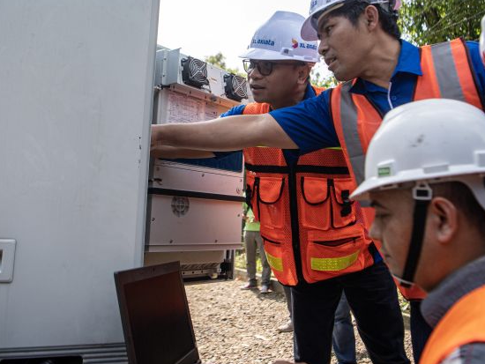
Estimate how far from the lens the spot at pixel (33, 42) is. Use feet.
4.3 feet
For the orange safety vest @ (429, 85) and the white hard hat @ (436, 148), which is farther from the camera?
the orange safety vest
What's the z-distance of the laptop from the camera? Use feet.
4.5 feet
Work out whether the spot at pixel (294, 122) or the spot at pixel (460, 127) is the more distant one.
the spot at pixel (294, 122)
